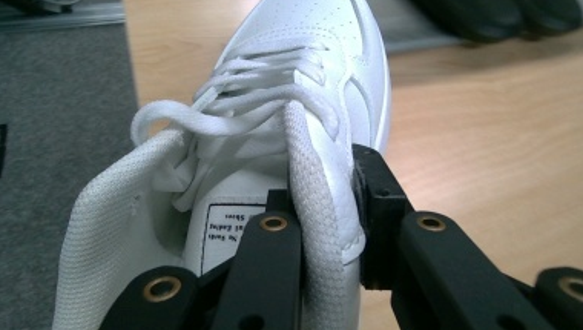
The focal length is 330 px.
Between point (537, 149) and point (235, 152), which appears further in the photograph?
point (537, 149)

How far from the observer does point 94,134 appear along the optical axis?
93.2 cm

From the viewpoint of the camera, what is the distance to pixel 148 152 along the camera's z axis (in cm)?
10.0

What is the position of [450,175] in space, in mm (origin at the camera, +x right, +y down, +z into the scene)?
(128, 9, 266)

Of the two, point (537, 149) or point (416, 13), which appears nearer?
point (537, 149)

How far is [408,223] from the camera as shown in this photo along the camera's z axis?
0.075 meters

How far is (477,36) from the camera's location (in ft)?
1.033

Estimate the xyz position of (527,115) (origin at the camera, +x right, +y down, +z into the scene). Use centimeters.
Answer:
(22.7, -4.7, 31.4)

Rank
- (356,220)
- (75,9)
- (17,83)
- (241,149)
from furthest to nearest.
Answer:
(75,9), (17,83), (241,149), (356,220)

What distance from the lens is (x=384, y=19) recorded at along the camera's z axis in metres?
0.333

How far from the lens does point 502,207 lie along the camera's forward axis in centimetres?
26.1

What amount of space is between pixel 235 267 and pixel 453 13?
348 millimetres

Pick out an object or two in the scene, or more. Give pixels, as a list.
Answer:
- white sneaker [310,29]

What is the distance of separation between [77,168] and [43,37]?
1.600 feet

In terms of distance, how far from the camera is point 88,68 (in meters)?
1.027

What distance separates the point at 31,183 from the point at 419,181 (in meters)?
0.958

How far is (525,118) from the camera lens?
1.025 ft

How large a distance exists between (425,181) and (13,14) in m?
1.366
